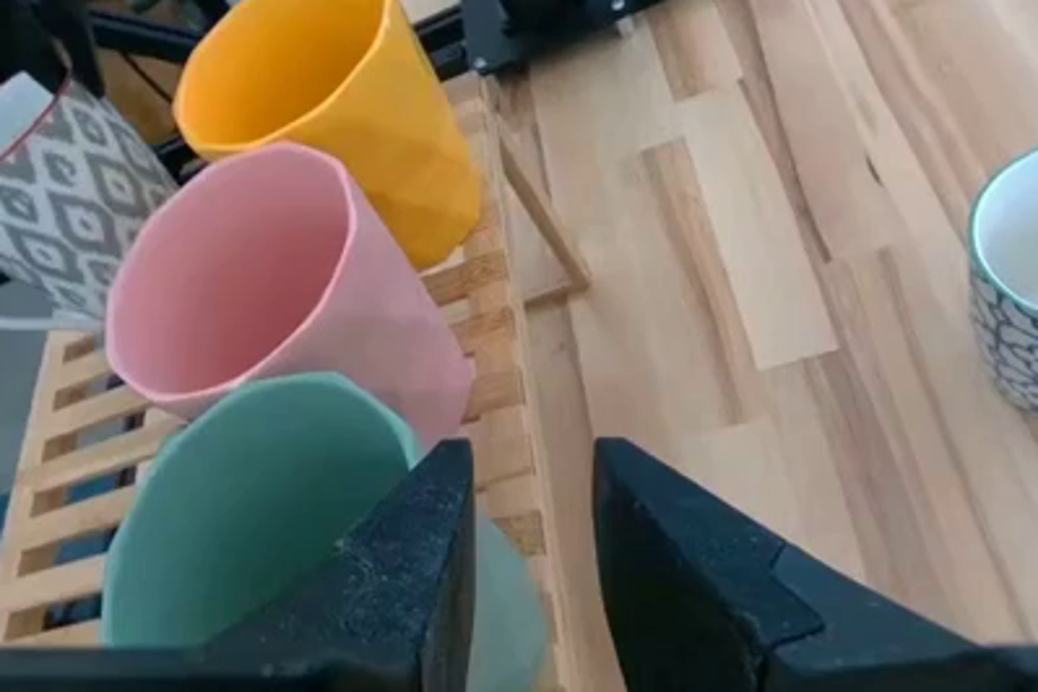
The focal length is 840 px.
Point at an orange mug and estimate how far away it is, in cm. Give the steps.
Pixel: (308, 71)
Edge pixels: (217, 24), (471, 157)
Size in pixels = √((471 − 217)² + (157 − 24)²) = 287 px
Real size ≈ 10.7 cm
Distance from the camera = focal length × real size / size in pixels = 840 × 10.7 / 287 = 31.3 cm
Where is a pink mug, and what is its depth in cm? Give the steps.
Pixel: (269, 290)
Edge pixels: (124, 265), (438, 309)
Size in pixels = √((438 − 124)² + (309 − 265)²) = 317 px
Real size ≈ 9.9 cm
Distance from the camera = focal length × real size / size in pixels = 840 × 9.9 / 317 = 26.2 cm
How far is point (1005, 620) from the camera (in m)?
0.34
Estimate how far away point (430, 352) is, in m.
0.27
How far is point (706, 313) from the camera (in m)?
0.47
